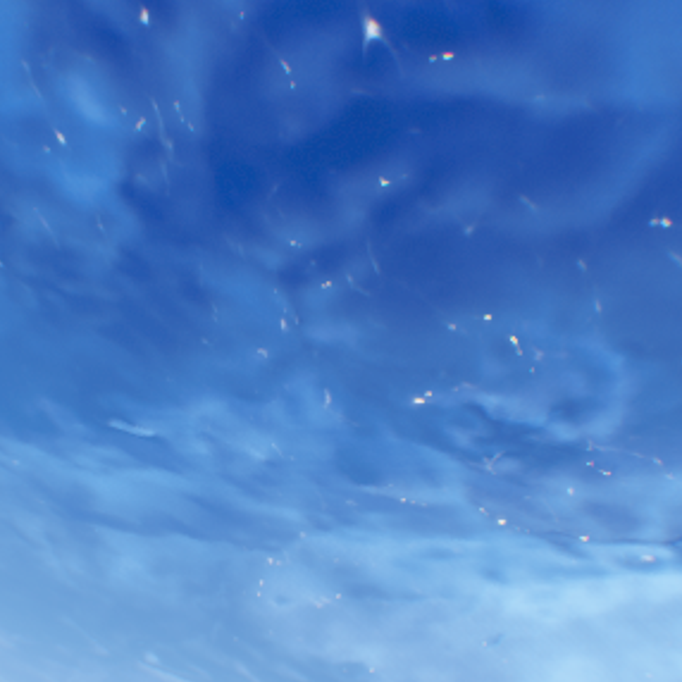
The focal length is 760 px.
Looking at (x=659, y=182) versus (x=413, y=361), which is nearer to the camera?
(x=659, y=182)

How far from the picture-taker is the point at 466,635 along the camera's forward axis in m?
14.9

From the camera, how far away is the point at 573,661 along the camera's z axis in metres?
14.7

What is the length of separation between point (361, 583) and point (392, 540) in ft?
6.12

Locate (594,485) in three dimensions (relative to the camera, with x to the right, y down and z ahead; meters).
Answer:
(3.44, 2.08, 10.90)

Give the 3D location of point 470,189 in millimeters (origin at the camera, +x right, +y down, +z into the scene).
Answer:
(1219, -1411, 8161)

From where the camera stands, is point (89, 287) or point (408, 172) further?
point (89, 287)

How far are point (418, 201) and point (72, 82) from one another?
3.78 m

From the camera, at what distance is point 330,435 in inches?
446

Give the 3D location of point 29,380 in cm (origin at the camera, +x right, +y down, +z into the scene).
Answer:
(-510, 66, 1197)

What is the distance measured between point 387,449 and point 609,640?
616 cm

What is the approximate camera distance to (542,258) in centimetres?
855

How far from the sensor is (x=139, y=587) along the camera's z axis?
1690 centimetres

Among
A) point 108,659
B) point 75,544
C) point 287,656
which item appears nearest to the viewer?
point 75,544

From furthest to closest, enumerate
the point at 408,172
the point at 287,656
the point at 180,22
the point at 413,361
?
the point at 287,656 → the point at 413,361 → the point at 408,172 → the point at 180,22

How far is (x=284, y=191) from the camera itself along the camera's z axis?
28.1 feet

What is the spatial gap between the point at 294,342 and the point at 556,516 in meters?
4.82

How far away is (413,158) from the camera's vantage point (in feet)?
26.4

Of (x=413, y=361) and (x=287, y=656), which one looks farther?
(x=287, y=656)

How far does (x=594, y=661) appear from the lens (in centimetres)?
1450

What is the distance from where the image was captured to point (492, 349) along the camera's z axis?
955 cm

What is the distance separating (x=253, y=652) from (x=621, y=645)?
342 inches

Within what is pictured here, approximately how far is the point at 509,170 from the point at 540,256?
1063 mm
